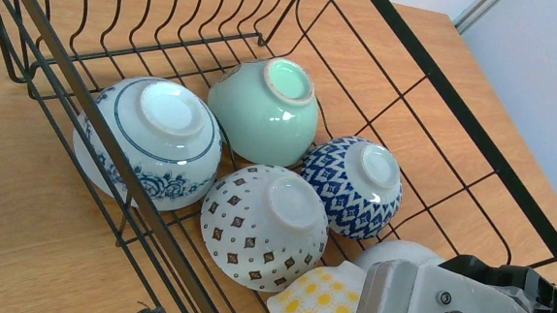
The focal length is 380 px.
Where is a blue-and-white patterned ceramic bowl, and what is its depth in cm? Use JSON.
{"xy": [353, 174], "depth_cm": 36.4}
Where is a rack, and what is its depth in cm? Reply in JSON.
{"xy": [200, 20], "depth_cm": 44.0}
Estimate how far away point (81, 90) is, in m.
0.186
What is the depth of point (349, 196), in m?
0.362
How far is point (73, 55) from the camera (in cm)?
34.2
